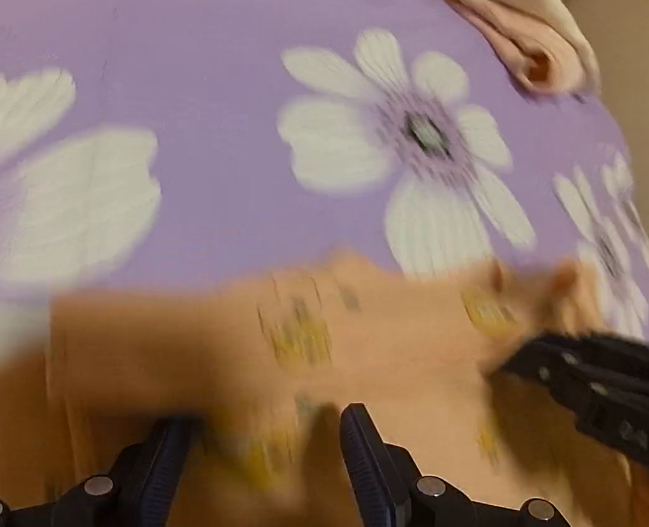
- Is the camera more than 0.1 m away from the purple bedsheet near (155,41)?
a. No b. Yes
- b
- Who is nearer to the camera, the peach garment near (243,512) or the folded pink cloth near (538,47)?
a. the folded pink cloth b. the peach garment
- b
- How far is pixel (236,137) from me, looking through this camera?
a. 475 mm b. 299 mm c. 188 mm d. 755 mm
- c
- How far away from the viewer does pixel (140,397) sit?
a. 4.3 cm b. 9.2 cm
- b
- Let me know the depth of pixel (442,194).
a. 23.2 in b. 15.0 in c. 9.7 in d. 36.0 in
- c
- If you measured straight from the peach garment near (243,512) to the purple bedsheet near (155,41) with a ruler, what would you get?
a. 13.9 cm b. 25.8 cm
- b
